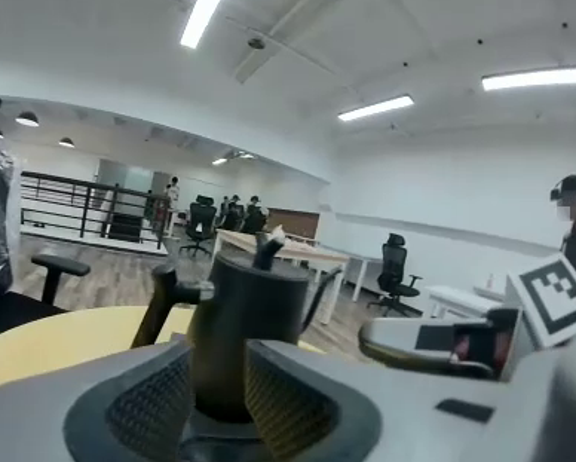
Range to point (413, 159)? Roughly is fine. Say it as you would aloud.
four hundred thirty-six centimetres

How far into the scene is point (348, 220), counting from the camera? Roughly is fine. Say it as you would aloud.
five hundred thirty-six centimetres

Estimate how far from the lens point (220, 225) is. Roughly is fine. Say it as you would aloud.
five hundred seventy-three centimetres

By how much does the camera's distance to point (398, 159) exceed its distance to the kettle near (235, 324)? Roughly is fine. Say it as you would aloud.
four hundred thirty-eight centimetres

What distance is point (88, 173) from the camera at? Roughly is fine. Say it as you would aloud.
three hundred sixty centimetres

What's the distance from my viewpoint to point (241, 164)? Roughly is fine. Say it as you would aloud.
five hundred eighty-four centimetres

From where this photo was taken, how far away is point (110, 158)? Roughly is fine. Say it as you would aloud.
three hundred eighty-six centimetres

